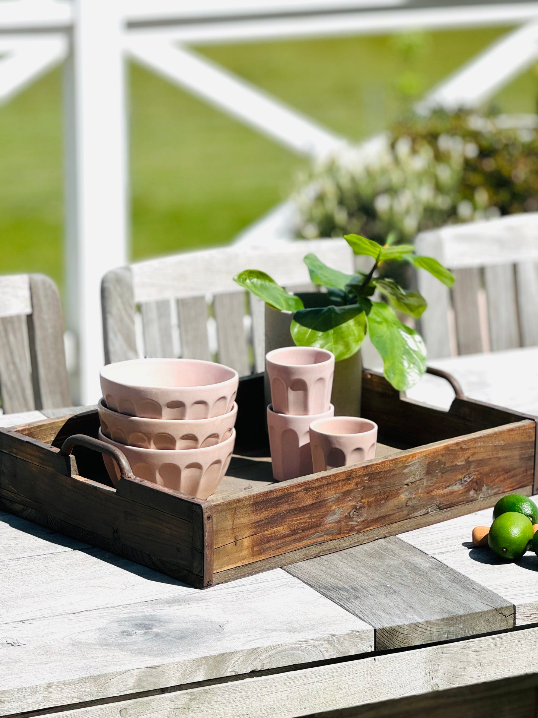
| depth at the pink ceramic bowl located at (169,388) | 5.2 feet |
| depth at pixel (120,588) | 4.9 feet |
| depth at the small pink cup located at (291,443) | 5.5 feet |
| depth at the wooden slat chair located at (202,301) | 7.7 feet |
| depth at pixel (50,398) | 7.4 feet |
